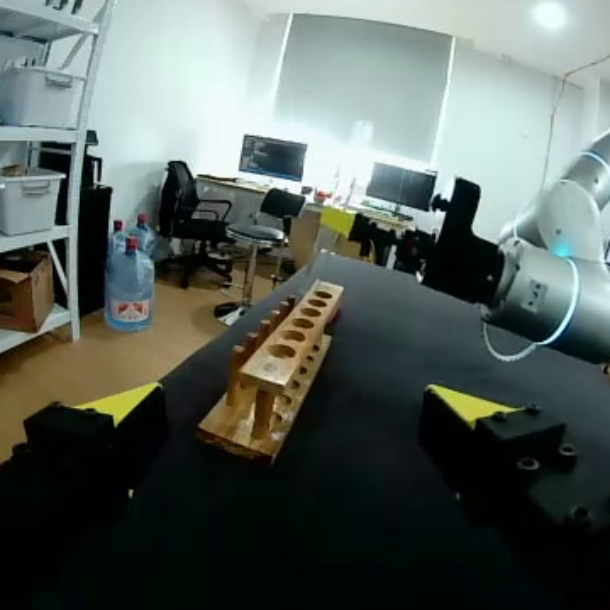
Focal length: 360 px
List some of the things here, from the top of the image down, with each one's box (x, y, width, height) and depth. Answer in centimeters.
- computer monitor: [239, 134, 68, 47]; 299.9 cm
- black office chair: [158, 161, 74, 127]; 250.4 cm
- computer monitor: [366, 163, 71, 47]; 272.8 cm
- black office chair: [214, 188, 91, 137]; 207.5 cm
- blue water bottle: [105, 236, 49, 94]; 165.4 cm
- wooden test tube rack: [198, 281, 144, 182]; 24.7 cm

